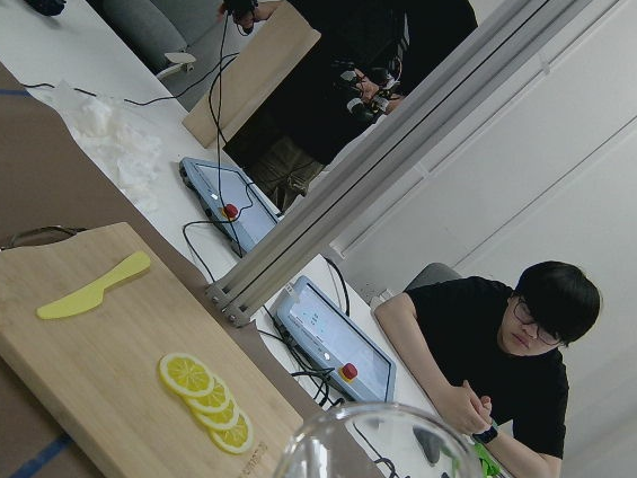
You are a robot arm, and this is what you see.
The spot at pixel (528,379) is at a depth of 132 cm.
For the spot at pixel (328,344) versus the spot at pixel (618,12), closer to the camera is the spot at pixel (328,344).
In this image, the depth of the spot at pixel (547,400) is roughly 133 cm.
